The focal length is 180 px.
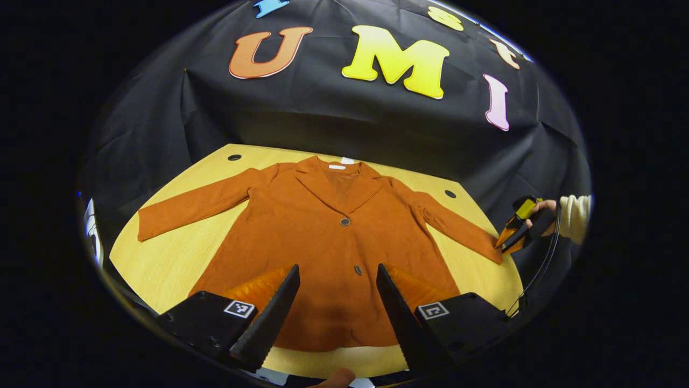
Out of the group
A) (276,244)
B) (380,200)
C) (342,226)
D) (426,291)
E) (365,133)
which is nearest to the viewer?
(426,291)

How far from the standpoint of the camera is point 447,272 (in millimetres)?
274

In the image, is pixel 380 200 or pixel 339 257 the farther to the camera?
pixel 380 200

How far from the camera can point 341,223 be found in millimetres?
366

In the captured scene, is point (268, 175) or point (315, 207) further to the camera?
point (268, 175)

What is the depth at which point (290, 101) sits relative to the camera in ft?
1.62

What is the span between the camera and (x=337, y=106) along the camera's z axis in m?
0.51

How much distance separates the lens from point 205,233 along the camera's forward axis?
0.872ft

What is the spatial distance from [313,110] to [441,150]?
51.9 centimetres

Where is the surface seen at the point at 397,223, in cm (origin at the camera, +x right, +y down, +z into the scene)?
(13.0, 6.7, 39.5)

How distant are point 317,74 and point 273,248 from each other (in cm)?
58.9

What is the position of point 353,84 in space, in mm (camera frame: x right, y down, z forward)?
(35, -425, 448)

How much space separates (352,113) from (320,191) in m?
0.33

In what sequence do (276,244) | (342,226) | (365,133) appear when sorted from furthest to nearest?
(365,133) → (342,226) → (276,244)

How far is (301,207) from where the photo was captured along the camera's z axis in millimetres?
391

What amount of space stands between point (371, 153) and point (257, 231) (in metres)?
0.51

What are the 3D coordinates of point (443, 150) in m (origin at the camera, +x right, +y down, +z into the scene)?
(0.403, -0.222, 0.586)

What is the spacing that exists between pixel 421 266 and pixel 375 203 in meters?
0.22

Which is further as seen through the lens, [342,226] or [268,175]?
[268,175]

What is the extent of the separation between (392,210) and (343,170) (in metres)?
0.24

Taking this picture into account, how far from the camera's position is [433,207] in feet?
1.50

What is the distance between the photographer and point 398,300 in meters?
0.09

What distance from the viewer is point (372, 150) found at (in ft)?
2.06
